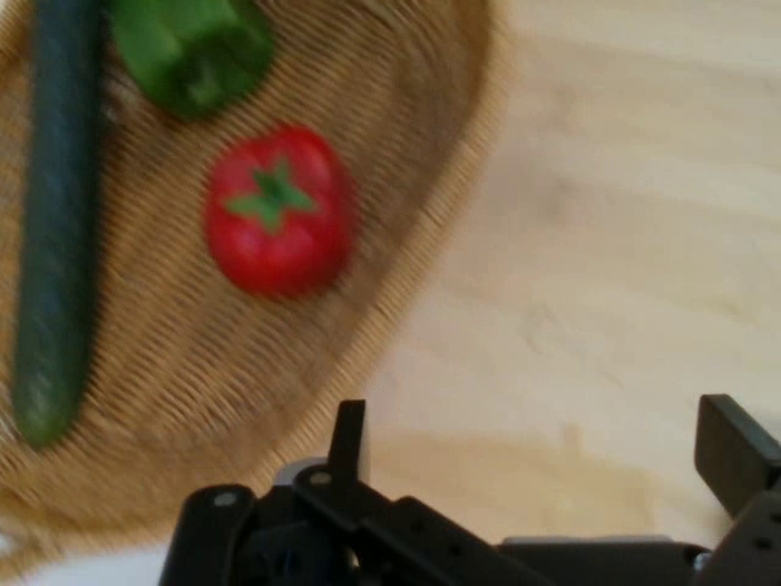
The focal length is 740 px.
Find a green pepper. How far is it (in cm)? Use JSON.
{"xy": [189, 49], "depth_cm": 36.2}
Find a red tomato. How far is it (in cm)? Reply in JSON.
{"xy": [280, 210], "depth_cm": 33.4}
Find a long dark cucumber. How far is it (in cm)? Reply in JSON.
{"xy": [56, 244], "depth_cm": 36.7}
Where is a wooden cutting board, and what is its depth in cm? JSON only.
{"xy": [611, 244], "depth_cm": 35.5}
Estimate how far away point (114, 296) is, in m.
0.391
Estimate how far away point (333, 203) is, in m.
0.341
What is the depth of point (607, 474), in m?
0.336
